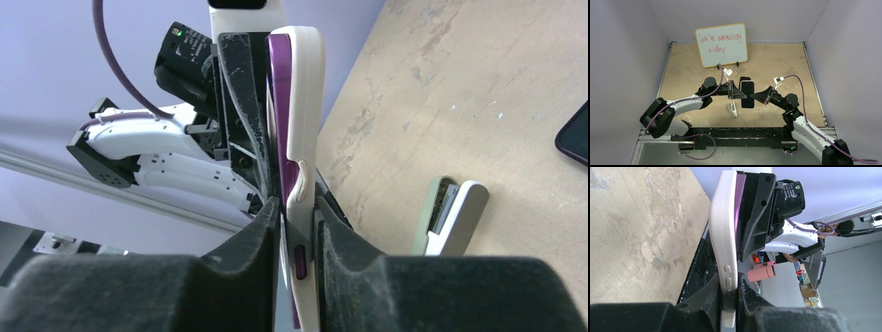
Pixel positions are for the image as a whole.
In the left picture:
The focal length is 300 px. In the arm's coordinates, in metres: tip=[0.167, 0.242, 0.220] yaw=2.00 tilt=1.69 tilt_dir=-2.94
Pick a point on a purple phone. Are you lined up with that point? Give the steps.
Purple phone: at (278, 104)
Spot straight below the gripper: (565, 302)
Offset right in the picture ≈ 0.047 m, ignoring height (the point only appears left of the landing spot because of the viewpoint)
Offset up in the picture ≈ -0.012 m, ignoring height (the point only appears above the landing spot because of the viewpoint)
Picture right, in the arm's axes = (cos(yaw), sin(yaw)) = (cos(2.00), sin(2.00)) = (-0.416, 0.909)
Picture up, in the arm's axes = (-sin(yaw), cos(yaw)) = (-0.909, -0.416)
Move = offset right * picture right + offset up * picture up = 0.047 * (-0.416, 0.909) + (-0.012) * (-0.909, -0.416) = (-0.009, 0.048) m
Target = tip + move = (0.167, 0.242) + (-0.009, 0.048) = (0.158, 0.290) m
Distance to move = sqrt((-0.009)^2 + 0.048^2) = 0.049 m
Lined up (within 0.02 m)? 0.049 >= 0.02, so no
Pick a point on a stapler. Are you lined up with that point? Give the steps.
Stapler: at (450, 215)
Spot straight below the gripper: (565, 302)
Offset right in the picture ≈ -0.026 m
Offset up in the picture ≈ 0.091 m
Picture right, in the arm's axes = (cos(yaw), sin(yaw)) = (cos(2.00), sin(2.00)) = (-0.416, 0.909)
Picture up, in the arm's axes = (-sin(yaw), cos(yaw)) = (-0.909, -0.416)
Move = offset right * picture right + offset up * picture up = -0.026 * (-0.416, 0.909) + 0.091 * (-0.909, -0.416) = (-0.072, -0.061) m
Target = tip + move = (0.167, 0.242) + (-0.072, -0.061) = (0.095, 0.181) m
Distance to move = sqrt((-0.072)^2 + (-0.061)^2) = 0.094 m
Lined up (within 0.02 m)? 0.094 >= 0.02, so no
